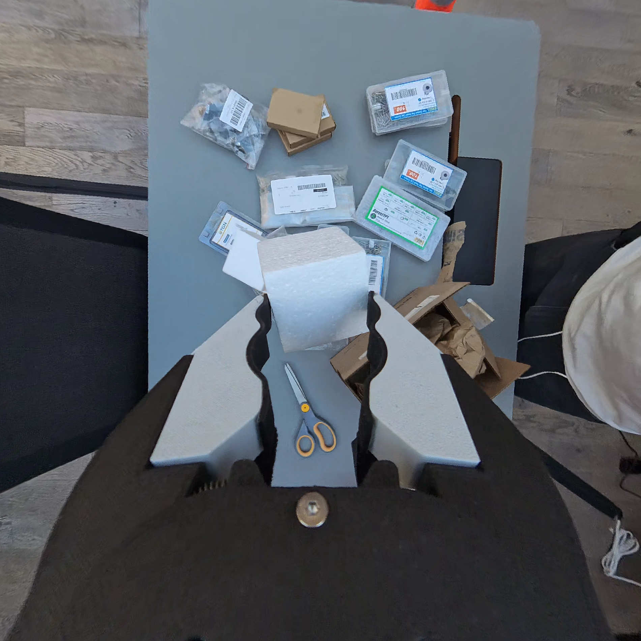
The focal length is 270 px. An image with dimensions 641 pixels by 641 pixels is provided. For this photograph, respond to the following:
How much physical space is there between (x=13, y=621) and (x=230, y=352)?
7.634 ft

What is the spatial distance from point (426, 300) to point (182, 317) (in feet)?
1.459

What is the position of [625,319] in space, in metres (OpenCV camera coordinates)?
(0.380, 0.000, 0.339)

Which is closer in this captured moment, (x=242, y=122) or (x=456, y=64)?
(x=242, y=122)

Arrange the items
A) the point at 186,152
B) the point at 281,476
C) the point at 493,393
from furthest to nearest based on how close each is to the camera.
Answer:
the point at 281,476 → the point at 186,152 → the point at 493,393

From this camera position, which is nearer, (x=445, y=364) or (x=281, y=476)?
(x=445, y=364)

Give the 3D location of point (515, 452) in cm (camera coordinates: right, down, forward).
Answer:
(4.5, 3.1, 6.3)

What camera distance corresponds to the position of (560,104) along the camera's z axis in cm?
133.5

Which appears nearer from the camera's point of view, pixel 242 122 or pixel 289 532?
pixel 289 532

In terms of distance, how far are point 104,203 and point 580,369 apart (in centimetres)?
168.8

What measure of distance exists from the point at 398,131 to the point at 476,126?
0.529ft

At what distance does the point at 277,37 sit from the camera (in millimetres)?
510

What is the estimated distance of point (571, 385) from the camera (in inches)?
18.23

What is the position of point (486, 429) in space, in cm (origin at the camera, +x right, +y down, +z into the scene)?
(4.2, 2.8, 6.8)

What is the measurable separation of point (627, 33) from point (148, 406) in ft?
8.081

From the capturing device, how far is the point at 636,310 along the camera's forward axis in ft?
1.077

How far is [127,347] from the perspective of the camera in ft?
1.957

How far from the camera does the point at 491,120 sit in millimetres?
549

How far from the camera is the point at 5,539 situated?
4.116 ft

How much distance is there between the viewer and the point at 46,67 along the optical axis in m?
1.161

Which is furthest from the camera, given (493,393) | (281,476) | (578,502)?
(578,502)

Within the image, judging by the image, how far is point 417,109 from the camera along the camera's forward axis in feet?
1.645

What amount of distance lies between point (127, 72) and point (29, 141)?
0.519 meters
